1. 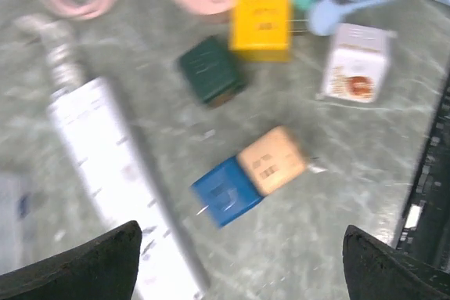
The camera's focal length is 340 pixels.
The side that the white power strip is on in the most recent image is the left.
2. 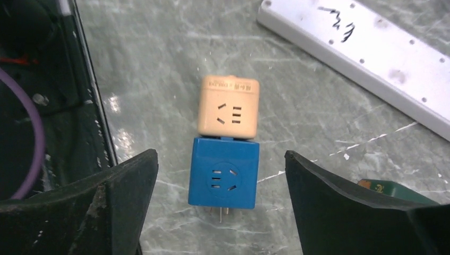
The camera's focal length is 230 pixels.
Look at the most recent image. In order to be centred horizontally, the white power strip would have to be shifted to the left.
